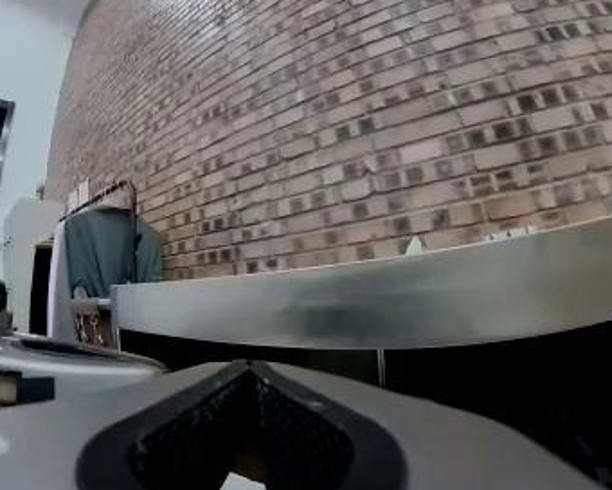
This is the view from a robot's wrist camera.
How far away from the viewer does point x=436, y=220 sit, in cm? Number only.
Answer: 67.1
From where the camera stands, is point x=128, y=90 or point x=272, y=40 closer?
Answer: point x=272, y=40
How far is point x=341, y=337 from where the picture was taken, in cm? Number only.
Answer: 24.5
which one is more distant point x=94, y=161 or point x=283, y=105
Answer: point x=94, y=161
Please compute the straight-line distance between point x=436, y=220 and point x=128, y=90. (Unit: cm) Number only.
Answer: 187.7
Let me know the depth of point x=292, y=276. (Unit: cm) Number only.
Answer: 26.7
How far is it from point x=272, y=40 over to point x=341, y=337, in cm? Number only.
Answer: 110.8
